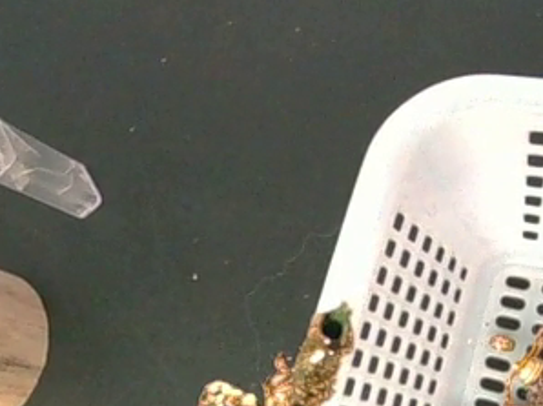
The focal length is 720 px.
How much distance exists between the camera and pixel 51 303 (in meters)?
0.41

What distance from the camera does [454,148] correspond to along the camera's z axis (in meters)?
0.26

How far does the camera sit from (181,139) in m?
0.41

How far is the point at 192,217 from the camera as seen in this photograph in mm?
395

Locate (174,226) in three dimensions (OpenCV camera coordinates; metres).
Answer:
(-0.054, 0.014, 0.398)

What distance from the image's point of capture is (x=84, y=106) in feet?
1.46

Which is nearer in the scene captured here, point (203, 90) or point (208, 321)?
point (208, 321)

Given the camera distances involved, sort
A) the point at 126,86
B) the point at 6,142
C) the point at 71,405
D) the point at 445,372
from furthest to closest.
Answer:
the point at 126,86 → the point at 71,405 → the point at 6,142 → the point at 445,372

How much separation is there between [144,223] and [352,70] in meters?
0.14

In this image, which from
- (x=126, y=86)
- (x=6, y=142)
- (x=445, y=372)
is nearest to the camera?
(x=445, y=372)

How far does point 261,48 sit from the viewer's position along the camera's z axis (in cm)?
41.3

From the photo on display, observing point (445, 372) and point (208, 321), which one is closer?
point (445, 372)

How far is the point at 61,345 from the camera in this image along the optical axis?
1.311 ft

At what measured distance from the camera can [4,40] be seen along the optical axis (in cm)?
48.9

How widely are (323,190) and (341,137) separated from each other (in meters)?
0.03

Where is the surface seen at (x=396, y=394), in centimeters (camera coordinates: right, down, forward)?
(5.1, 7.8, 28.5)

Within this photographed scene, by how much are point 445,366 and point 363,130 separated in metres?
0.13

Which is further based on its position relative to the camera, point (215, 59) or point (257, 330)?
point (215, 59)

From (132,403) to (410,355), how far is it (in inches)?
6.41

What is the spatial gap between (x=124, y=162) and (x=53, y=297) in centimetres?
8.9

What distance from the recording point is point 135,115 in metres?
0.43

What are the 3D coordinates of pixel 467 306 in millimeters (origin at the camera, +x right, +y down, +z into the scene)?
(88, 47, 318)

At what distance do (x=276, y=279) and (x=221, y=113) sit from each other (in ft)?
0.34
